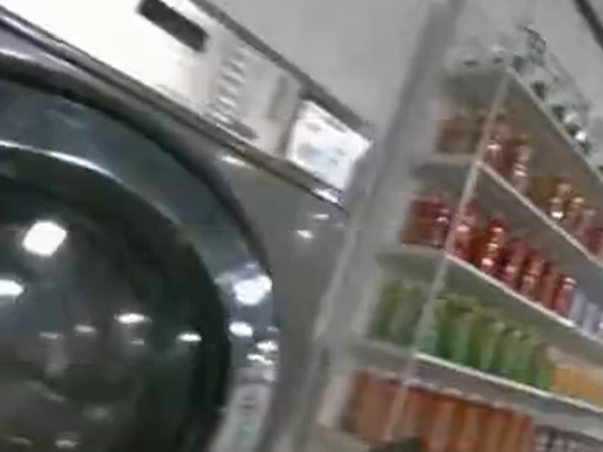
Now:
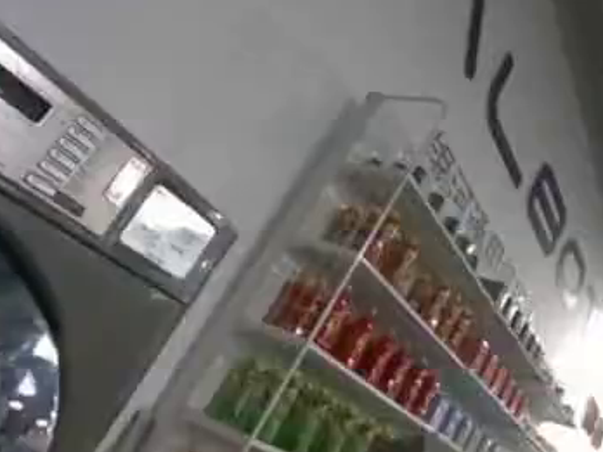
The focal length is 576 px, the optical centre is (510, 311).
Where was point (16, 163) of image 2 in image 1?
[196, 97]
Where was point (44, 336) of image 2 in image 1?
[251, 257]
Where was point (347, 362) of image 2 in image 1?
[484, 268]
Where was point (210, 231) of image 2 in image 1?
[358, 139]
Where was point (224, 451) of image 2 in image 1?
[392, 366]
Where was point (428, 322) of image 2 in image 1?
[553, 218]
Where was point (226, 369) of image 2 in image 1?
[377, 292]
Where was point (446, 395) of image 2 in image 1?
[579, 289]
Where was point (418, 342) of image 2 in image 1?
[545, 239]
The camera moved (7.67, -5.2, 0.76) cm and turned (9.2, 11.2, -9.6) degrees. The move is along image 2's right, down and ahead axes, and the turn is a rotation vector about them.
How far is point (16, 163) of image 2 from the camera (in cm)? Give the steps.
Same point in image 1: (196, 97)
Lens distortion: too large to triangulate
Depth by eye ≈ 58.5 cm
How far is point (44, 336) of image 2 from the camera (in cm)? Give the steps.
Same point in image 1: (251, 257)
Lens distortion: too large to triangulate
Depth by eye ≈ 65.5 cm
